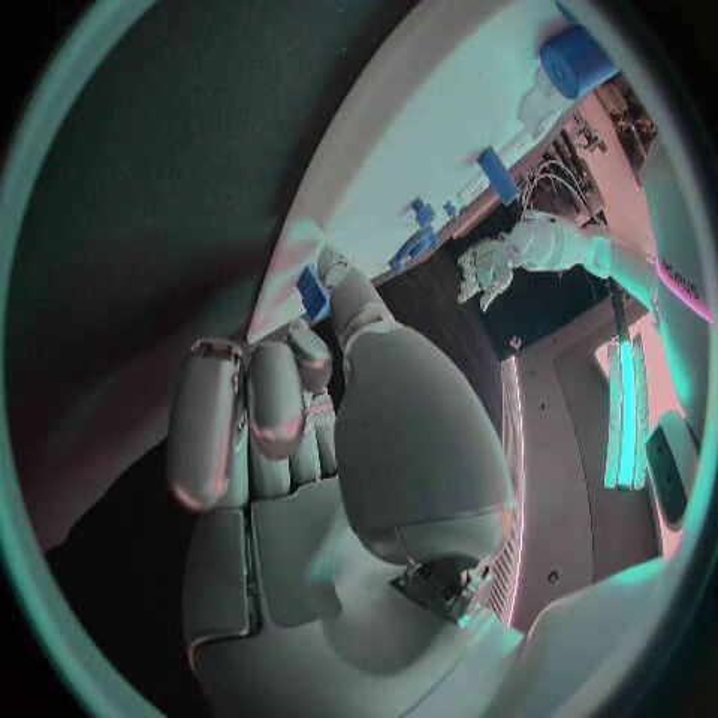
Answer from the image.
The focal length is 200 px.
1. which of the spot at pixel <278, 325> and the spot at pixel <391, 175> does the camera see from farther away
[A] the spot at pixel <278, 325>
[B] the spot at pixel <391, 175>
A
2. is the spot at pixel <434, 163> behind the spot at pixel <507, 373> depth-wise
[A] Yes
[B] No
B
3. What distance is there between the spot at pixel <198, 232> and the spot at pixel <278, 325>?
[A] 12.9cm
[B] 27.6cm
A
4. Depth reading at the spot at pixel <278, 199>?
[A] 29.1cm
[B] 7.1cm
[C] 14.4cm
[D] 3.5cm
B
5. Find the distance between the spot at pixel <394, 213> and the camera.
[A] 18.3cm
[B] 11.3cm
B
